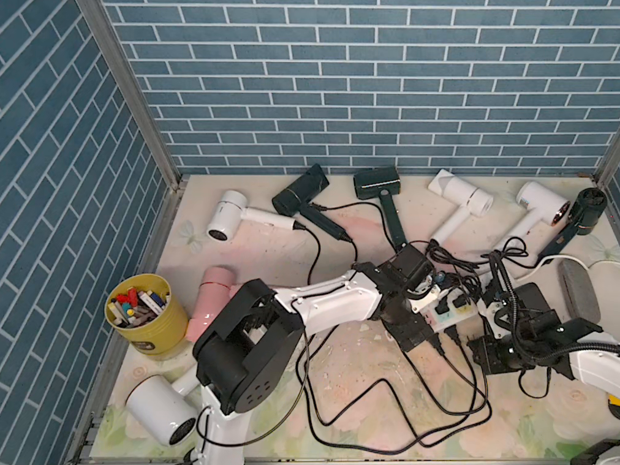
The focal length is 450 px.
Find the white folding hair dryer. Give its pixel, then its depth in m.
(472, 200), 1.113 m
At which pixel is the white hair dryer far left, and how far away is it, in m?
(233, 208), 1.093 m
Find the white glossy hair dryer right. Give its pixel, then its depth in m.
(540, 203), 1.125 m
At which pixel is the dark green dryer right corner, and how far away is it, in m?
(583, 215), 1.068 m
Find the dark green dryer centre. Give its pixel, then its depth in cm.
(383, 182), 114.1 cm
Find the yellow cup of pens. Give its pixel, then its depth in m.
(144, 309), 0.876 m
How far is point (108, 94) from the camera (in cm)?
98.8
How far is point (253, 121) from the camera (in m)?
1.13
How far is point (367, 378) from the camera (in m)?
0.89
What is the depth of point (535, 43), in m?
0.97
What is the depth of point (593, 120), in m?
1.13
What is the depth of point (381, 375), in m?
0.89
